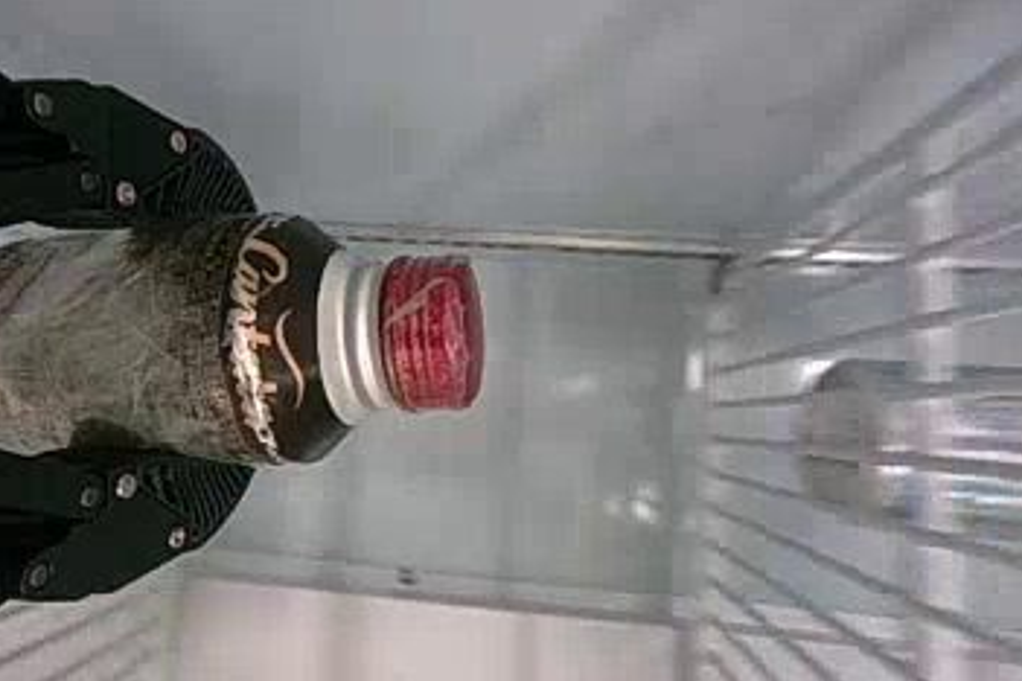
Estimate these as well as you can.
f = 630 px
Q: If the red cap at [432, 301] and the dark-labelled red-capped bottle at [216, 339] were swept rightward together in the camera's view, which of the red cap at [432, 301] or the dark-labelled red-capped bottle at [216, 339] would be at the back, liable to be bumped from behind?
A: The dark-labelled red-capped bottle
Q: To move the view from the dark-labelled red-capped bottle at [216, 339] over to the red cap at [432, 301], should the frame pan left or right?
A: Right
